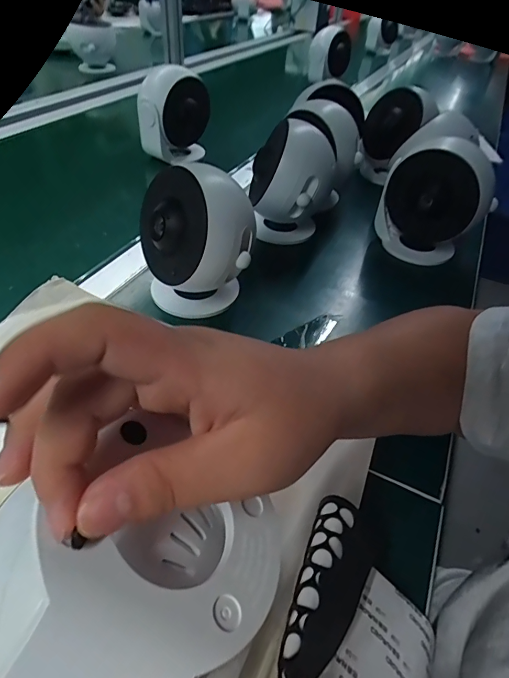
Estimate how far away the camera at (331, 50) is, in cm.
117.6
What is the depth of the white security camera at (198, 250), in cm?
39.4
